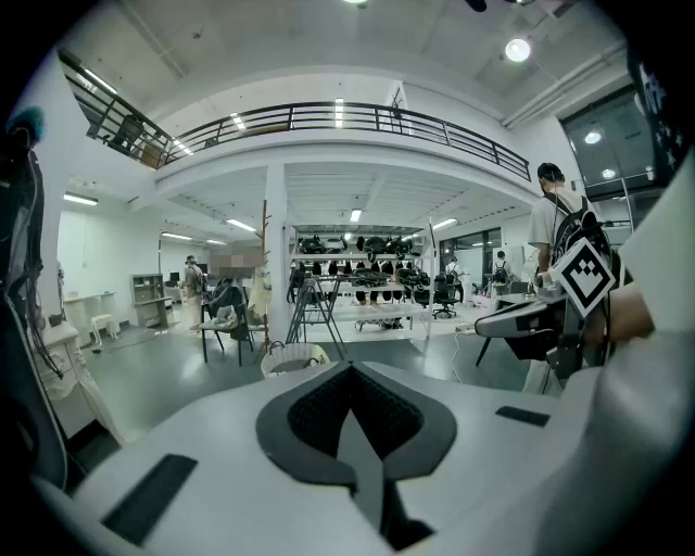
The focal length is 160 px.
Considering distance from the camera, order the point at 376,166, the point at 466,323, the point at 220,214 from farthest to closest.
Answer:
1. the point at 220,214
2. the point at 466,323
3. the point at 376,166

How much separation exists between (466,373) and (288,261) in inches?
91.87

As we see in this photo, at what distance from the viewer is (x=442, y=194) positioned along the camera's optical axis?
3.086 meters

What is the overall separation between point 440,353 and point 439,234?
170.75 inches

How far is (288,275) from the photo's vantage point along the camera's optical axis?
2020 millimetres

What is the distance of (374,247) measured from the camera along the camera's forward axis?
6.821 ft

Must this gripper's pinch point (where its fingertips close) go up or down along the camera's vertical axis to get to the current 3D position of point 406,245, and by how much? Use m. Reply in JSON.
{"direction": "up", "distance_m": 0.498}

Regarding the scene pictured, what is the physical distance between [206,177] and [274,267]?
5.744 ft

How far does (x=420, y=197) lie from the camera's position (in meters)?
3.300

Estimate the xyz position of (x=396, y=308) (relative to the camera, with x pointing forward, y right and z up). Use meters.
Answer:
(2.481, 0.796, -0.460)

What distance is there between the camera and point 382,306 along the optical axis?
2.660 meters

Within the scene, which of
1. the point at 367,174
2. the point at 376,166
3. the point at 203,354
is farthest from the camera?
the point at 367,174

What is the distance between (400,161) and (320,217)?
8.555 feet

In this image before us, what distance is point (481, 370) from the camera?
4.048 ft

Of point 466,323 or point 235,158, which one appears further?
point 466,323

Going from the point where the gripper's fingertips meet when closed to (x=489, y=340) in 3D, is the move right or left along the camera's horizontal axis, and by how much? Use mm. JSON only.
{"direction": "right", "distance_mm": 1428}

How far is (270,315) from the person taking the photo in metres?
1.934

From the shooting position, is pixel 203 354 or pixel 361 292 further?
pixel 361 292

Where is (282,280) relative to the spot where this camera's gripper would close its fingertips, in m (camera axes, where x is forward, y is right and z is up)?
(1.834, -0.783, 0.040)

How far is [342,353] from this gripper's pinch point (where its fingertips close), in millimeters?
1837

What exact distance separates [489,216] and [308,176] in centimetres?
515.0

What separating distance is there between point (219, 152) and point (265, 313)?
7.619 ft

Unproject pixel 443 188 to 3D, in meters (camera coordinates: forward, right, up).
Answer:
(2.808, 1.987, 1.862)

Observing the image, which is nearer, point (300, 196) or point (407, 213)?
point (300, 196)

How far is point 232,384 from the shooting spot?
114.2 cm

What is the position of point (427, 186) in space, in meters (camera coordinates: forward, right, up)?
(2.801, 1.607, 1.850)

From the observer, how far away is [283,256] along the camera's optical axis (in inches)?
77.30
